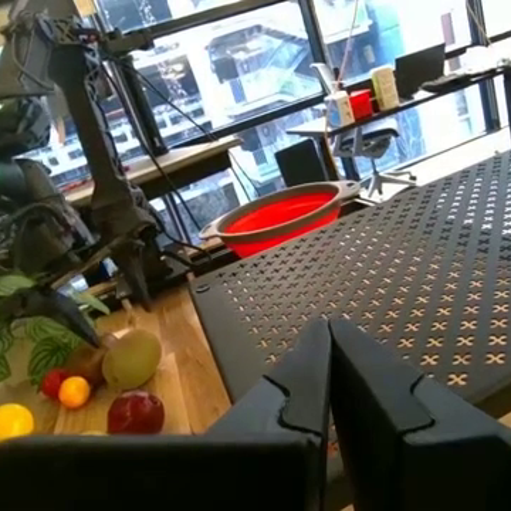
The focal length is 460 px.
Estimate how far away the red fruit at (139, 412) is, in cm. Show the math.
True size: about 4.8 cm
Endpoints: (108, 412), (163, 412)
Size in the image = 163 - 108 = 55 px
Depth = focal length * true size / size in the image = 460 * 4.8 / 55 = 40.1 cm
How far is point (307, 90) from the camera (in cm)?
368.5
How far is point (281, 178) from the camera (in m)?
3.513
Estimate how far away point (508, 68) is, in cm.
323.2
